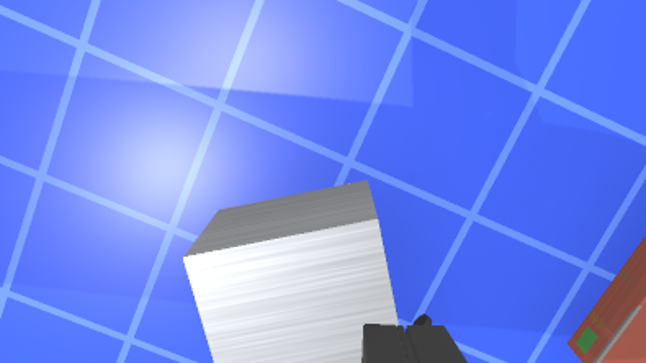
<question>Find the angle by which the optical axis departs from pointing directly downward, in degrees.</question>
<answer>13</answer>
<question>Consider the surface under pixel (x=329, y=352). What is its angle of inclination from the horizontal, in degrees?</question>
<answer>0</answer>
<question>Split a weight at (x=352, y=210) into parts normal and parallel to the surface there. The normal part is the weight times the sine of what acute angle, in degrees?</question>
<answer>0</answer>
